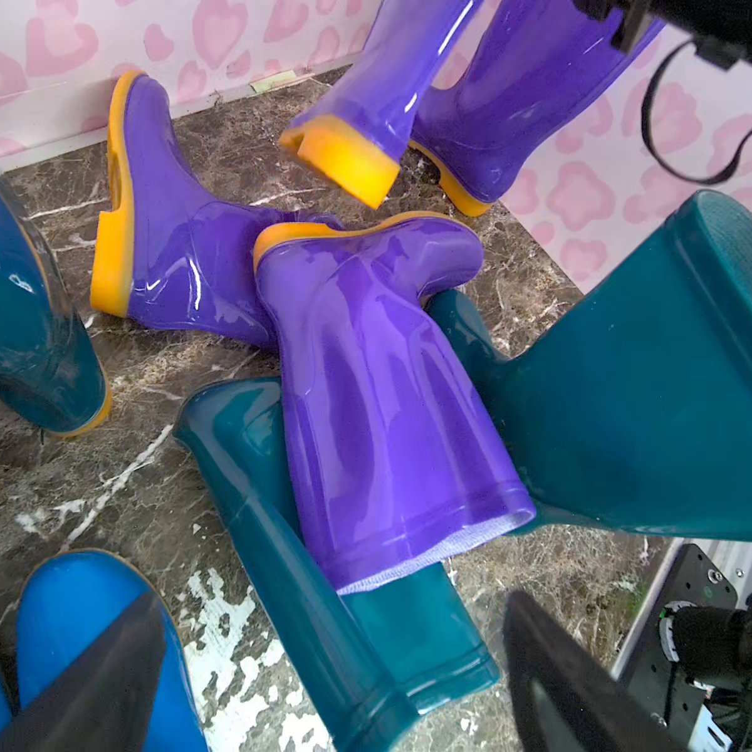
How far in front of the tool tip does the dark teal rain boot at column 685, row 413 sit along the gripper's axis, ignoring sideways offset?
approximately 12.3 cm
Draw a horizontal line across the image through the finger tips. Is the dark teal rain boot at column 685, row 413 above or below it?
above
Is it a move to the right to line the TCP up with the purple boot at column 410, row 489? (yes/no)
yes
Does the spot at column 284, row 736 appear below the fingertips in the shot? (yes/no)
yes
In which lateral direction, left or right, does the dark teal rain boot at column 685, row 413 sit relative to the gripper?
right
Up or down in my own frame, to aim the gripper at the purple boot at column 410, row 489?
down
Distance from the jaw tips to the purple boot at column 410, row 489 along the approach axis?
approximately 13.6 cm
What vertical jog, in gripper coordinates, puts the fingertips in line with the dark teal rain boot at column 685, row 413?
2.7 cm down
